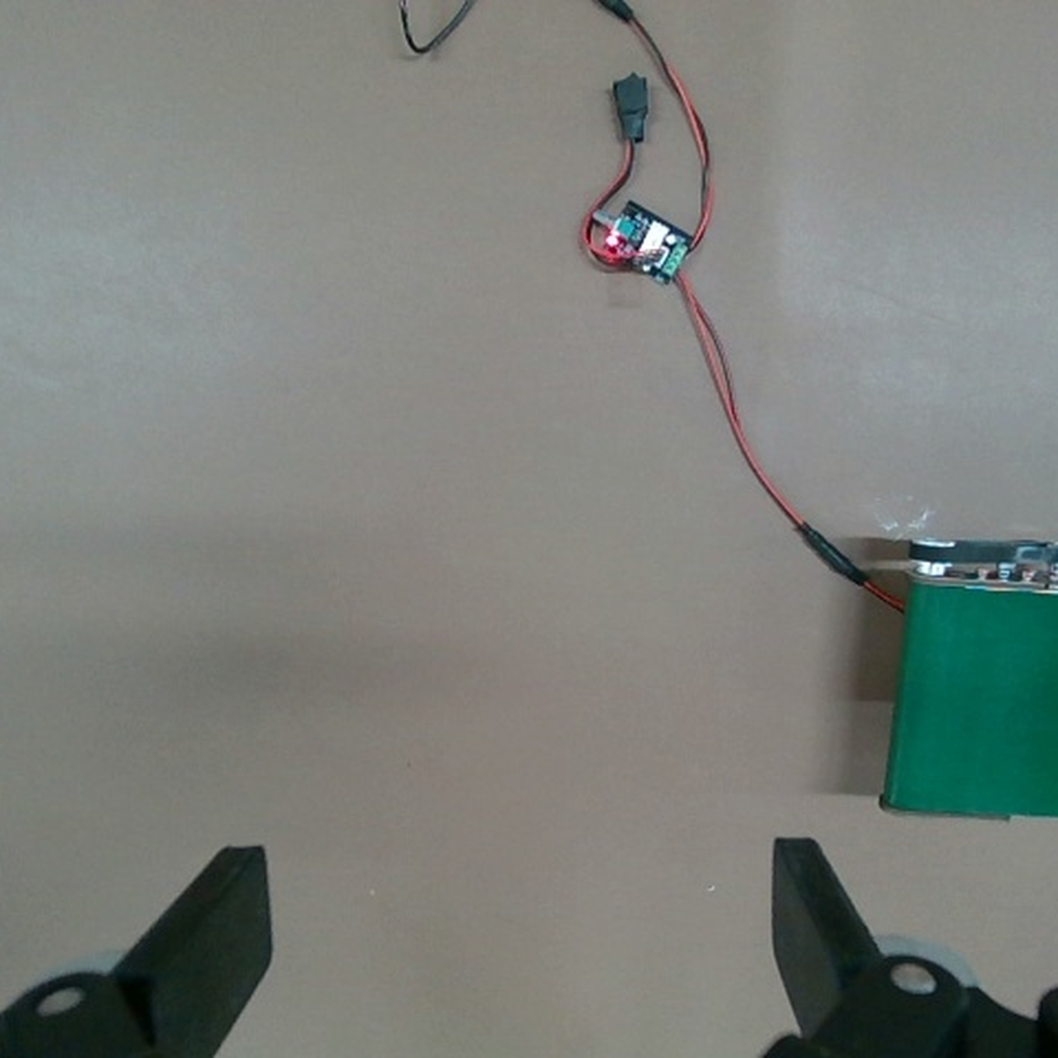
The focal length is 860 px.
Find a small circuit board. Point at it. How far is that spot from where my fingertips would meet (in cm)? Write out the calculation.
Where the fingertips would meet: at (526, 861), depth ~ 16.4 cm
Small circuit board: at (653, 243), depth ~ 55.0 cm
Forward = object depth - fingertip depth = 55.0 - 16.4 = 38.6 cm
Right of the fingertips ~ 5.8 cm
Down from the fingertips ~ -25.3 cm
Total distance = sqrt(forward**2 + right**2 + down**2) = sqrt(38.6**2 + 5.8**2 + (-25.3)**2) = 46.5 cm
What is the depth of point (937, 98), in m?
0.548
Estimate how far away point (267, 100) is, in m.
0.545
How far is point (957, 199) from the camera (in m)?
0.557
